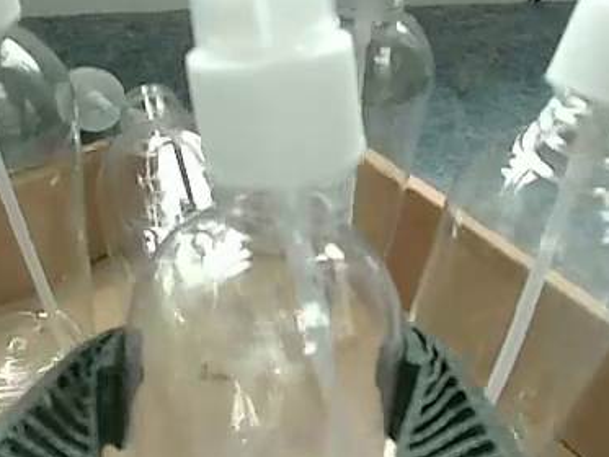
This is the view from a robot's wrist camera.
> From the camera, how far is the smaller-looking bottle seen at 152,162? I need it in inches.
Looks like 7.4 inches.
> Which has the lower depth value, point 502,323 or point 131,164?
Point 502,323 is the nearer one.
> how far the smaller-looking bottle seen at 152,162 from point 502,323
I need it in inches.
approx 3.7 inches
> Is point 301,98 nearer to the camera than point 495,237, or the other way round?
Point 301,98 is closer.
